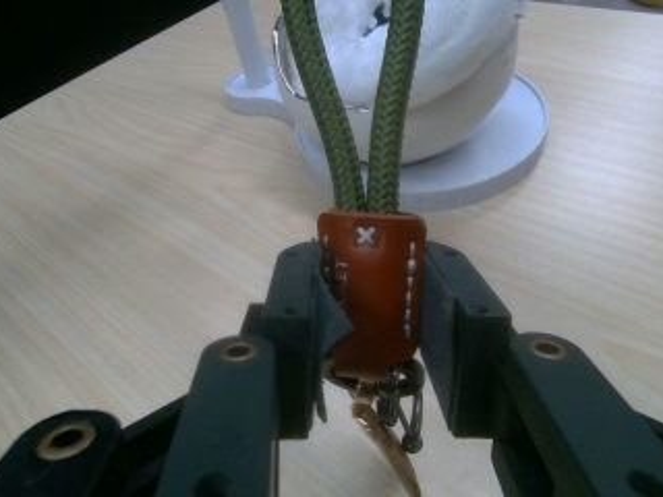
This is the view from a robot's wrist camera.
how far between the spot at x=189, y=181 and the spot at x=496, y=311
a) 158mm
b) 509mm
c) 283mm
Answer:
c
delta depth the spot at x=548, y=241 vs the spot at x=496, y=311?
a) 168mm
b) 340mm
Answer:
a
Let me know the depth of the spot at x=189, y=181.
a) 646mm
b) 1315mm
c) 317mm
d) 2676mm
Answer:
c
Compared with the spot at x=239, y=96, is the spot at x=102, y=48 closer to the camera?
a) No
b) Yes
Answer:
a
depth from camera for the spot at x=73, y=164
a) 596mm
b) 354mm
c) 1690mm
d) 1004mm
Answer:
b
